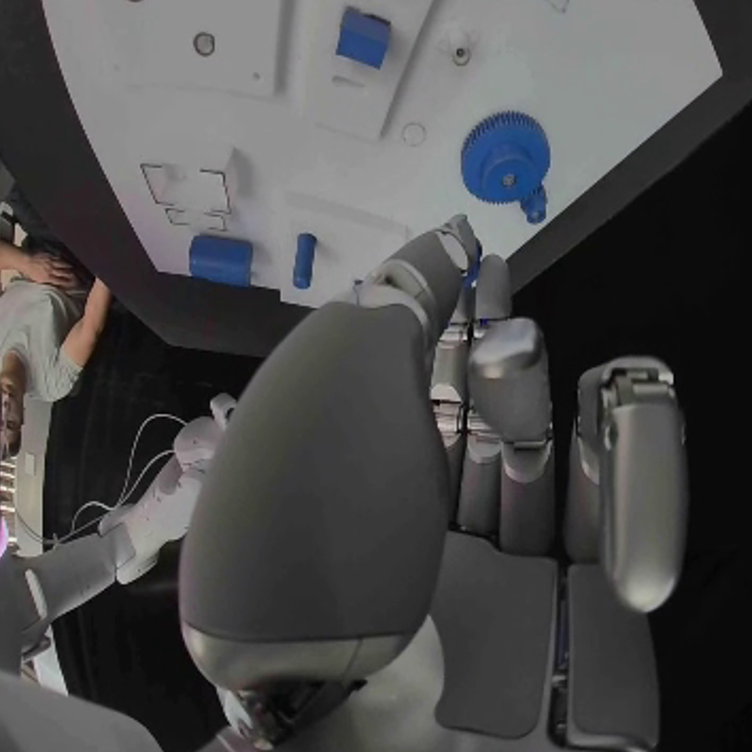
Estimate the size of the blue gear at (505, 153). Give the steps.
Real size ≈ 4.8 cm
Opposite edges: (505, 113), (505, 202)
Size in pixels = 202 - 113 = 89 px
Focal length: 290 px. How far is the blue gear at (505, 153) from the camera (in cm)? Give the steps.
Depth = focal length · real size / size in pixels = 290 · 4.8 / 89 = 15.6 cm
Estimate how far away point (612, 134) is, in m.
0.14
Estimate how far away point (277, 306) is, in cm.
37.1
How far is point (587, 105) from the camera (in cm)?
12.5
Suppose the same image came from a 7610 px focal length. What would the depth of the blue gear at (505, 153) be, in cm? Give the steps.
Depth = focal length · real size / size in pixels = 7610 · 4.8 / 89 = 410.4 cm
